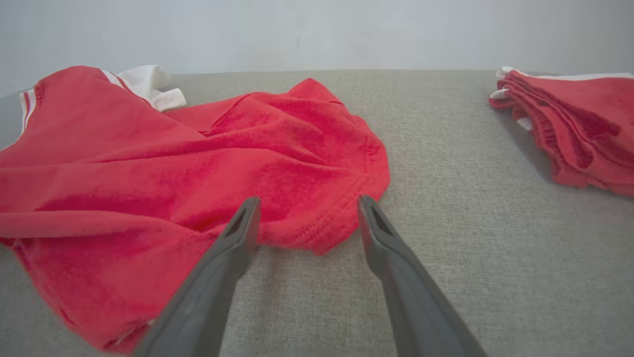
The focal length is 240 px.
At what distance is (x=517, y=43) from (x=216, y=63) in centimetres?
59.2

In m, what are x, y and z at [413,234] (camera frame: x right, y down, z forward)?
(0.061, 0.024, 0.153)

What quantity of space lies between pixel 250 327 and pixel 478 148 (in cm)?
21.8

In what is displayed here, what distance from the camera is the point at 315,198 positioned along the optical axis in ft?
0.511

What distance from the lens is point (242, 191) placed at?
0.148 meters

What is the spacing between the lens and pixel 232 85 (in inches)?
12.64

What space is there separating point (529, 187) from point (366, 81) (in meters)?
0.218

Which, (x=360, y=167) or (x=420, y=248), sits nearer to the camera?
(x=420, y=248)

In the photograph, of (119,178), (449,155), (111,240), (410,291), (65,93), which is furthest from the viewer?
(65,93)

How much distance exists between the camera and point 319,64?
49.5 cm

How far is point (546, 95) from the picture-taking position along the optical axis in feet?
0.590

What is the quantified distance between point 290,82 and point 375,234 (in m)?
0.291

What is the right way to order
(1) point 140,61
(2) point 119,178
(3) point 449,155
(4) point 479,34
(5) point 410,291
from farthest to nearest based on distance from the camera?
(1) point 140,61 > (4) point 479,34 > (3) point 449,155 > (2) point 119,178 > (5) point 410,291

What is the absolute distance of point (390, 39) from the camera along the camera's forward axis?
0.446m

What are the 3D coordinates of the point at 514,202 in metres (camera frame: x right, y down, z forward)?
(0.136, 0.005, 0.164)

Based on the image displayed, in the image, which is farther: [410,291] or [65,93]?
[65,93]

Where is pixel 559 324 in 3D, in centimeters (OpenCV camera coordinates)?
(12.5, 6.6, 11.7)

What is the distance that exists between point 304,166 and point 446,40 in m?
0.454

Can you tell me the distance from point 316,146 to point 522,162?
0.544ft

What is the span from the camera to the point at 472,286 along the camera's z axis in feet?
0.432

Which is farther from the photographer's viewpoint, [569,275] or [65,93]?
[65,93]

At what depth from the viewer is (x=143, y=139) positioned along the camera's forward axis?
0.196 m

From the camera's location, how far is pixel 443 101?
0.259 m
